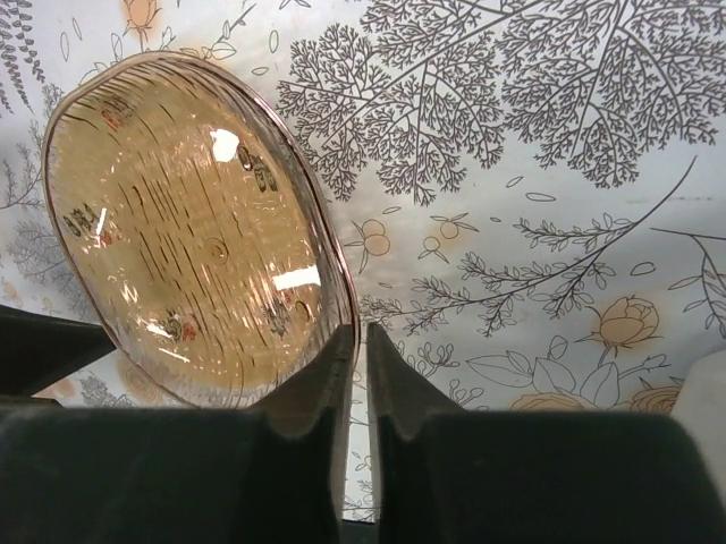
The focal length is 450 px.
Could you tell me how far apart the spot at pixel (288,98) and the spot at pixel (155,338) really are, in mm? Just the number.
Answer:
145
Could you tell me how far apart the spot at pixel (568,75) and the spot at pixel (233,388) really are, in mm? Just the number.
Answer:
198
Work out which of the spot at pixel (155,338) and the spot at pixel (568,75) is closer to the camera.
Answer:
spot at pixel (568,75)
